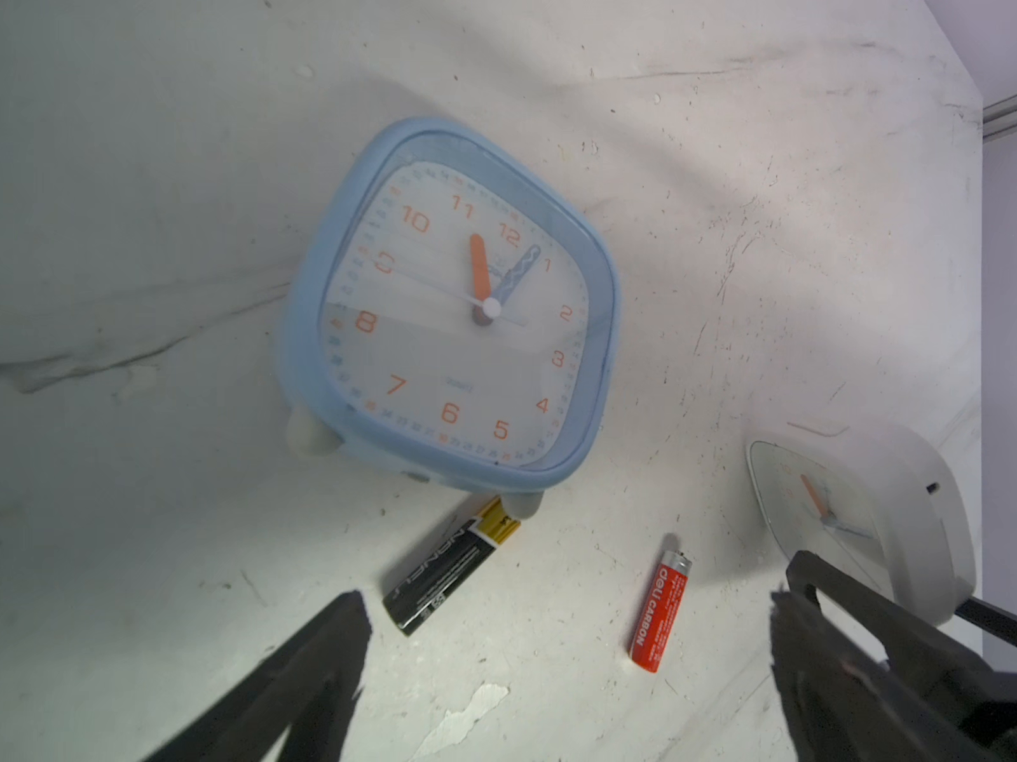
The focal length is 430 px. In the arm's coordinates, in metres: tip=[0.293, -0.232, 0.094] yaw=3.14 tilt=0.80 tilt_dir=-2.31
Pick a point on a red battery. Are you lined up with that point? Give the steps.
Red battery: at (669, 580)
Going straight down, the gripper lands at: (470, 550)
Gap right in the image ≈ 0.097 m
Gap up in the image ≈ -0.030 m
Image right, in the arm's axes = (cos(yaw), sin(yaw)) = (cos(3.14), sin(3.14)) = (-1.000, 0.002)
Image up, in the arm's axes = (-sin(yaw), cos(yaw)) = (-0.002, -1.000)
Move = gap right · image right + gap up · image up = 0.097 · (-1.000, 0.002) + (-0.030) · (-0.002, -1.000) = (-0.097, 0.030) m
New position = tip + move = (0.293, -0.232) + (-0.097, 0.030) = (0.196, -0.202) m
Distance to move = √((-0.097)² + 0.030²) = 0.102 m
Lined up (within 0.02 m)? 0.102 ≥ 0.02, so no
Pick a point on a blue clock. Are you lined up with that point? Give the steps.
Blue clock: at (449, 334)
Going straight down, the gripper lands at: (470, 550)
Gap right in the image ≈ -0.017 m
Gap up in the image ≈ 0.063 m
Image right, in the arm's axes = (cos(yaw), sin(yaw)) = (cos(3.14), sin(3.14)) = (-1.000, 0.002)
Image up, in the arm's axes = (-sin(yaw), cos(yaw)) = (-0.002, -1.000)
Move = gap right · image right + gap up · image up = -0.017 · (-1.000, 0.002) + 0.063 · (-0.002, -1.000) = (0.017, -0.063) m
New position = tip + move = (0.293, -0.232) + (0.017, -0.063) = (0.310, -0.295) m
Distance to move = √(0.017² + (-0.063)²) = 0.065 m
Lined up (within 0.02 m)? 0.065 ≥ 0.02, so no
